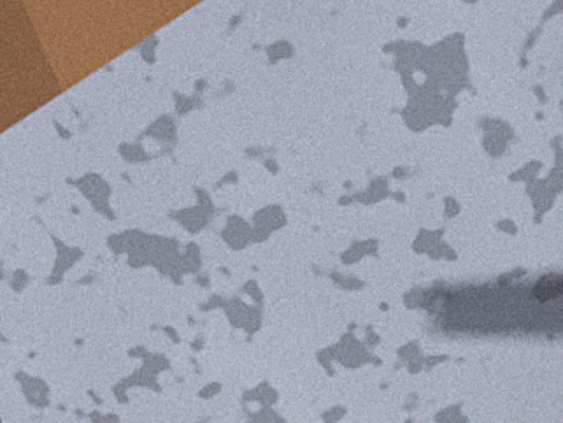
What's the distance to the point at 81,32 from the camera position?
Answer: 13.1 centimetres
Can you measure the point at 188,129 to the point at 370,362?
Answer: 3.9 centimetres
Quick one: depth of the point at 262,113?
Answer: 13.3 centimetres
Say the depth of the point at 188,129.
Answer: 13.4 centimetres
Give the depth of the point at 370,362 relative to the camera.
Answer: 14.4 centimetres
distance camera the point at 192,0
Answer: 12.9 centimetres
